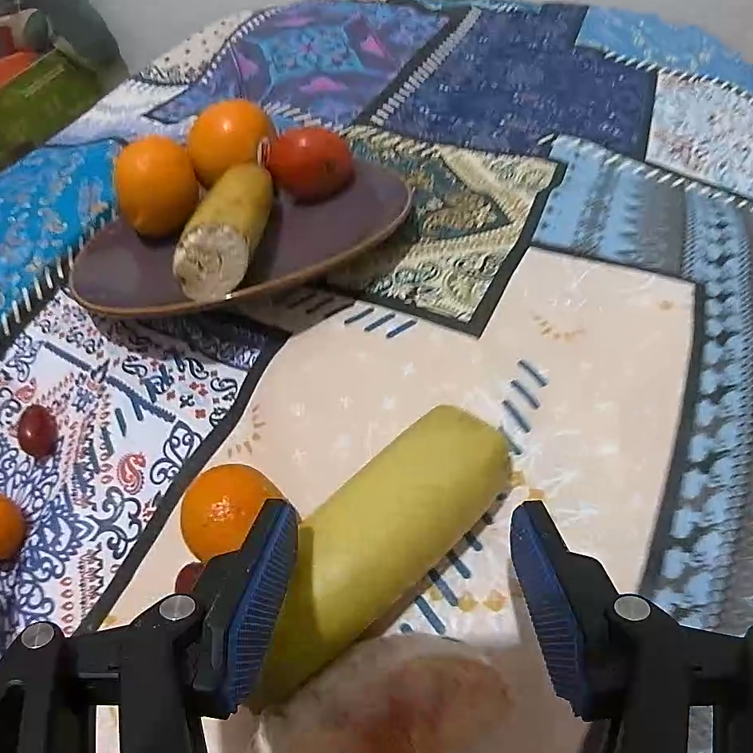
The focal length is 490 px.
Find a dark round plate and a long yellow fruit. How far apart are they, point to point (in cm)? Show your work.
Dark round plate: at (124, 277), depth ≈ 23.7 cm
Long yellow fruit: at (399, 514), depth ≈ 13.3 cm
Difference across the image ≈ 18.0 cm
Depth difference = 23.7 − 13.3 = 10.4 cm
Total distance = √(difference across the image² + depth difference²) = √(18.0² + 10.4²) = 20.8 cm
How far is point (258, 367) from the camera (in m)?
0.202
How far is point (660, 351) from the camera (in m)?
0.191
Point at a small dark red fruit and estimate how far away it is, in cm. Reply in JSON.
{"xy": [36, 431], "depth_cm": 18.2}
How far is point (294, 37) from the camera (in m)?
0.383
